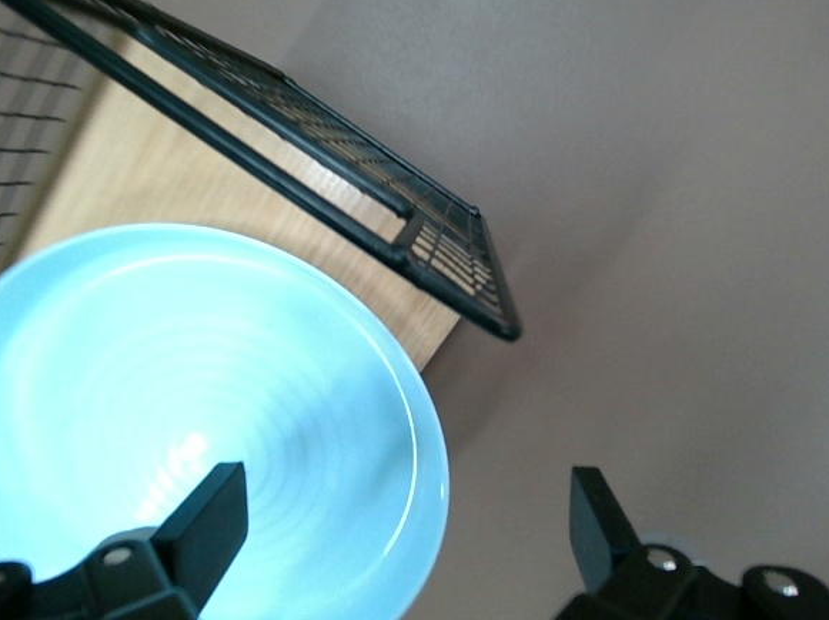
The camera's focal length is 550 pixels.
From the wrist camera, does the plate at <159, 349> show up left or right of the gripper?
Left
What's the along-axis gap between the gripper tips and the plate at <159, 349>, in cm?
4.7 cm
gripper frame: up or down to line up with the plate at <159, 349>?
Up
